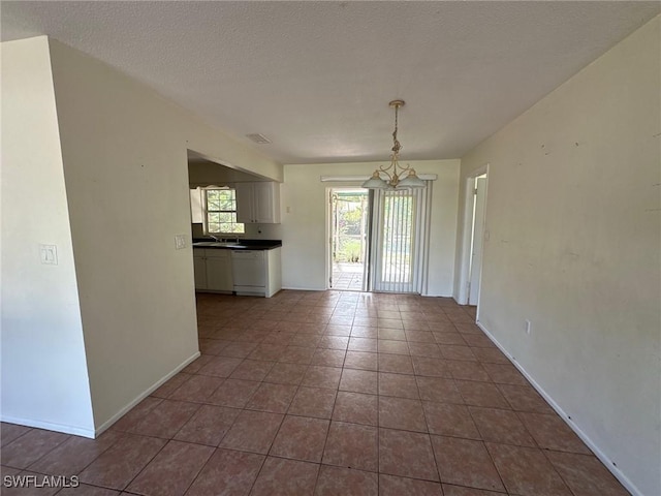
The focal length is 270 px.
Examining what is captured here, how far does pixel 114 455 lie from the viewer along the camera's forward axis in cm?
152

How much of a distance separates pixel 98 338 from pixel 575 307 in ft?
9.72

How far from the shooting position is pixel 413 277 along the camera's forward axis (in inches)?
184

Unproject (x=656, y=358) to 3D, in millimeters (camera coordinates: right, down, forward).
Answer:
(1459, 493, 1202)

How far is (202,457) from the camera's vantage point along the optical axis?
1507 millimetres

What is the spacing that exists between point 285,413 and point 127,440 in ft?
3.09

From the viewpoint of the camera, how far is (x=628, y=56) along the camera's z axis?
4.43ft

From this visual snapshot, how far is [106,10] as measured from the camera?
1183mm

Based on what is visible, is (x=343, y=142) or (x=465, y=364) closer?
(x=465, y=364)

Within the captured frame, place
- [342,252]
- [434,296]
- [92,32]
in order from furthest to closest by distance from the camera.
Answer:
1. [342,252]
2. [434,296]
3. [92,32]

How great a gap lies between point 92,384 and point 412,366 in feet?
7.64

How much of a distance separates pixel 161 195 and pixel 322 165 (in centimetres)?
293

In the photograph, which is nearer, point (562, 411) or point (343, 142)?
point (562, 411)

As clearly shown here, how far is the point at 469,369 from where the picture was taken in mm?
2373

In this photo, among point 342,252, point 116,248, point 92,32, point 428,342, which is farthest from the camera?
point 342,252

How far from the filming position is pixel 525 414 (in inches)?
72.2

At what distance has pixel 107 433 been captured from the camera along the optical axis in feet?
5.47

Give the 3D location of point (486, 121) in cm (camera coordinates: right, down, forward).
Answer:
(147, -119, 252)

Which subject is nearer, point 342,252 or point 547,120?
point 547,120

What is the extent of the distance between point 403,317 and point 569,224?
221 centimetres

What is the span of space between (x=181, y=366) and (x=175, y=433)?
0.76m

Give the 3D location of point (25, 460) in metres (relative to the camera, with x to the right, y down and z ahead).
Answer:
(-1.67, 1.16, 1.47)

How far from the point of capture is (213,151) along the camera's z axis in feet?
8.68
